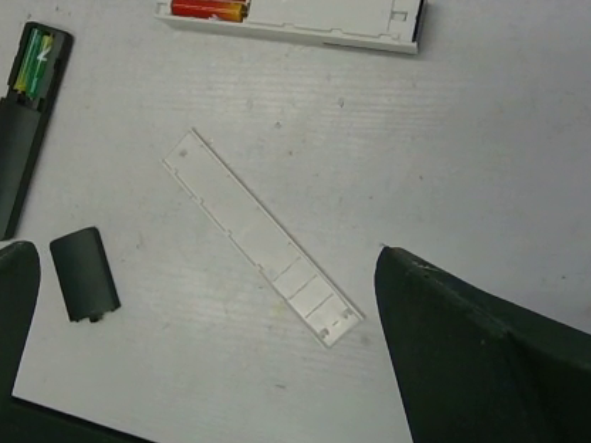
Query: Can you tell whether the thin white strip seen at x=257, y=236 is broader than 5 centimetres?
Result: No
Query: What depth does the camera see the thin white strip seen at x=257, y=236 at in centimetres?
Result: Around 33 centimetres
